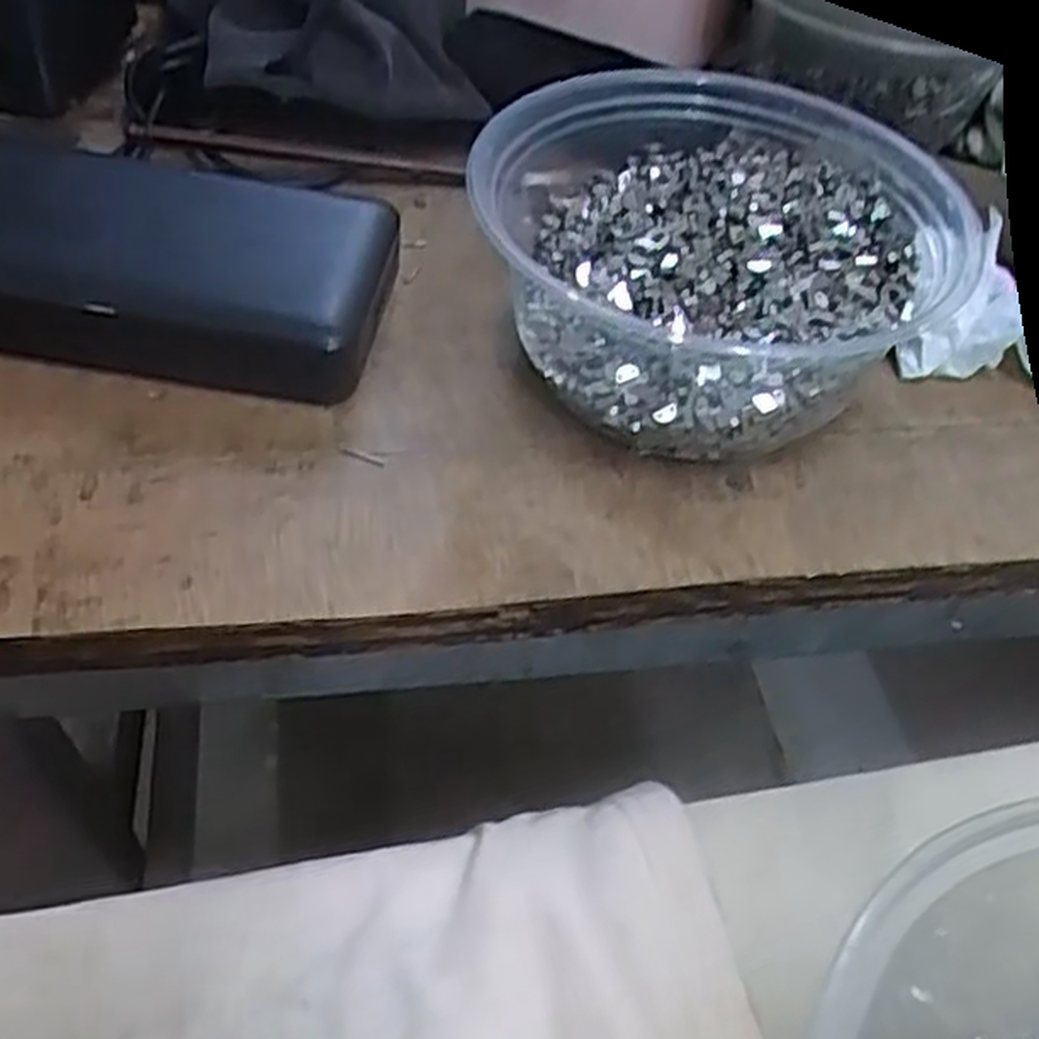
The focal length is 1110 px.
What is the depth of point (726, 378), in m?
0.293
